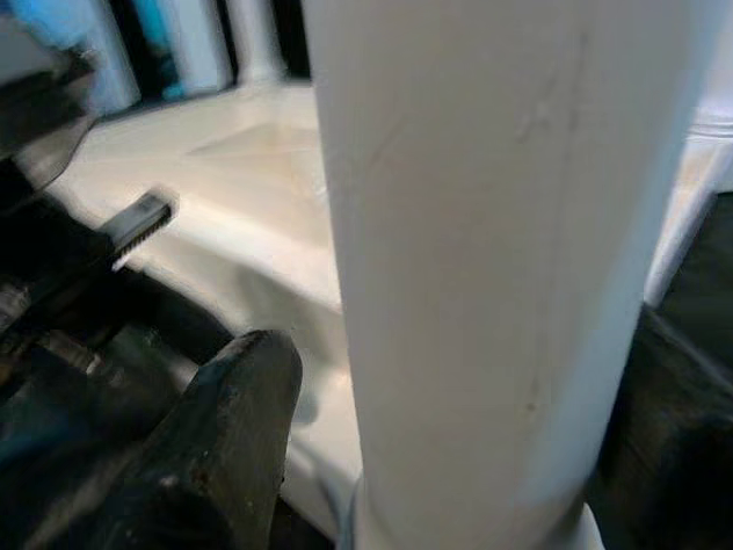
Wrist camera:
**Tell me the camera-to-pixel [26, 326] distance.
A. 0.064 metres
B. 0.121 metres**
B

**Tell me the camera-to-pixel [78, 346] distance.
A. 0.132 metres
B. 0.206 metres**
A

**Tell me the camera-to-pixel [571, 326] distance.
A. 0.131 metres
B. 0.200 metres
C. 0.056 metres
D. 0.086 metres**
C

